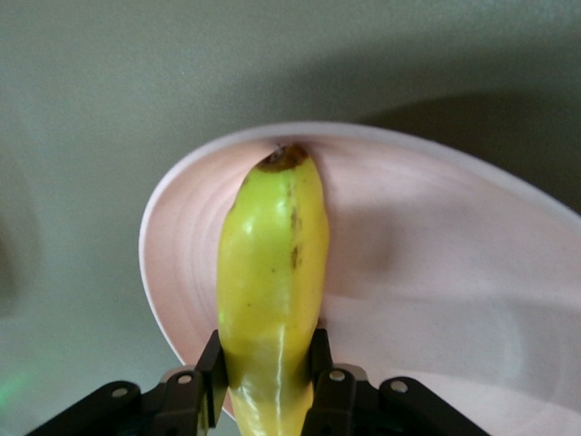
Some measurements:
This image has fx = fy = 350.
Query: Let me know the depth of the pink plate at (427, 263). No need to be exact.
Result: 13 centimetres.
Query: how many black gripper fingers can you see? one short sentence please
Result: there are two black gripper fingers.
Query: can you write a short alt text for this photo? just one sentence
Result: a yellow banana between black gripper fingers, with a pale pink dish behind it.
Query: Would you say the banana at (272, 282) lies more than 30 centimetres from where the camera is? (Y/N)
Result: N.
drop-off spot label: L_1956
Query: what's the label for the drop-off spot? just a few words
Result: it's L_1956
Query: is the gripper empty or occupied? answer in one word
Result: occupied
